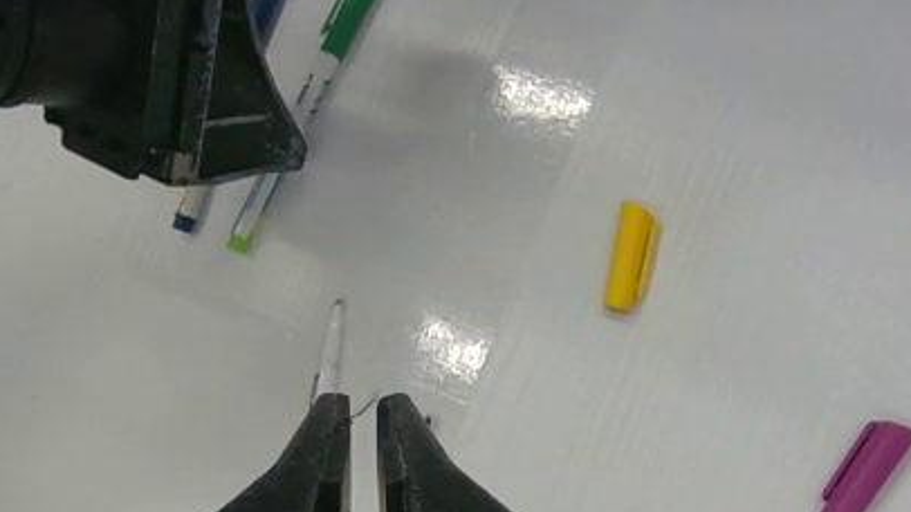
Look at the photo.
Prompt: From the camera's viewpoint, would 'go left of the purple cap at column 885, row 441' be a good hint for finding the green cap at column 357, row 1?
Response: Yes.

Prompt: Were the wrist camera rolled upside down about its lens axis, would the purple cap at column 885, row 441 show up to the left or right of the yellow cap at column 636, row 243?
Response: Left.

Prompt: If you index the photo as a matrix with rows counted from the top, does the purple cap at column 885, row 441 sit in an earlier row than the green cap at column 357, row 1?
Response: No.

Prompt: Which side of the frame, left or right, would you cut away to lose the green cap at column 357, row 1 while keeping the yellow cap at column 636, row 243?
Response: Left.

